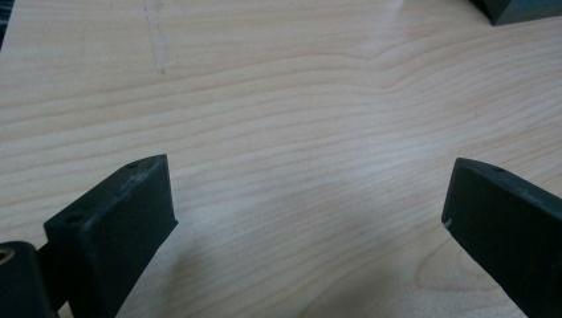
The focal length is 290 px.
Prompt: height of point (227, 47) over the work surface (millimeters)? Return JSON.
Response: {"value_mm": 0}

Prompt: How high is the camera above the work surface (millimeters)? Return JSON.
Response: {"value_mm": 110}

